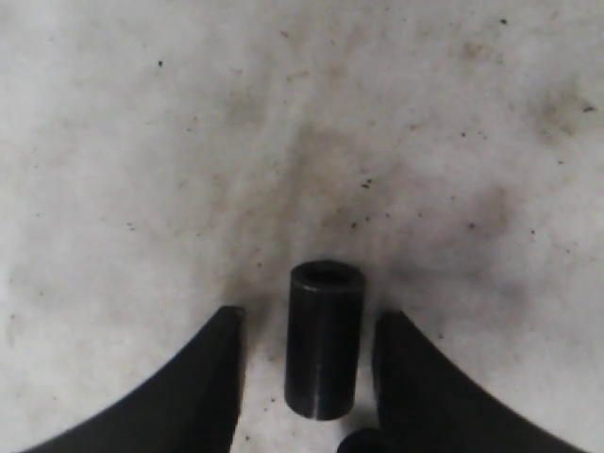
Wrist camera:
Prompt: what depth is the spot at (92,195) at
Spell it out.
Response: Five inches.

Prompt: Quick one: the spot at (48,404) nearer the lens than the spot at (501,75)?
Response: No.

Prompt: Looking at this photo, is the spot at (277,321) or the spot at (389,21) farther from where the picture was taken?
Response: The spot at (277,321).

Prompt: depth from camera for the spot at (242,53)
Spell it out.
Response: Four inches.

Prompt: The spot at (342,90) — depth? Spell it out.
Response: Four inches.

